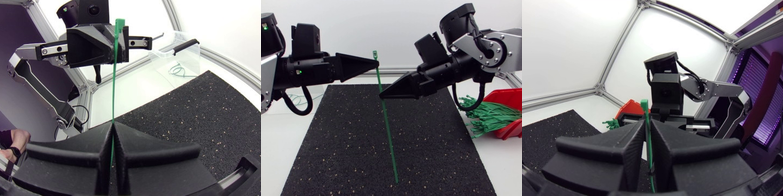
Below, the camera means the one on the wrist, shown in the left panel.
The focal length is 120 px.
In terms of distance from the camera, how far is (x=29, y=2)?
35.2cm

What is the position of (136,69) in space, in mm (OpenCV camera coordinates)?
(41, -175, 765)

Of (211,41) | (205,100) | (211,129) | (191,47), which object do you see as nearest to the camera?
(211,129)

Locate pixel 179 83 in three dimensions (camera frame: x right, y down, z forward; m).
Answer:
(0.212, -0.062, 0.506)

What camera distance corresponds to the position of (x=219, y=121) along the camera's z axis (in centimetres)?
29.1

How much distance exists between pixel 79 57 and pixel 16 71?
13.48 inches

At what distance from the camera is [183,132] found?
1.079ft

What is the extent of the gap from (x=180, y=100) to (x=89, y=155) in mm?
430

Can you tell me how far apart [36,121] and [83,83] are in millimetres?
1082

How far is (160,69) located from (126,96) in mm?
237

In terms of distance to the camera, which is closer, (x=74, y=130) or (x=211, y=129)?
(x=211, y=129)

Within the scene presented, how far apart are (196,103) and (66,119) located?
0.457 meters

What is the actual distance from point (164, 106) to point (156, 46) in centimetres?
48.6

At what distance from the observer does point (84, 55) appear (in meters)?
0.126

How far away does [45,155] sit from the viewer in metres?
0.034

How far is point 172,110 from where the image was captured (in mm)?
406

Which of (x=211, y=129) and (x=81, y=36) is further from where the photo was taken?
(x=211, y=129)

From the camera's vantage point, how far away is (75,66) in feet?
0.427

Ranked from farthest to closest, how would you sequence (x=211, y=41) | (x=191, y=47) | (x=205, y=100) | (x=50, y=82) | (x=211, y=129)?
(x=50, y=82) → (x=211, y=41) → (x=191, y=47) → (x=205, y=100) → (x=211, y=129)

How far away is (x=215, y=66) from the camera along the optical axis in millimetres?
478

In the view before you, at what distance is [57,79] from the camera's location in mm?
1969

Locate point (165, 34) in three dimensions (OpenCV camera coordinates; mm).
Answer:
(195, -334, 584)

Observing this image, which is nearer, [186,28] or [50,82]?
[186,28]
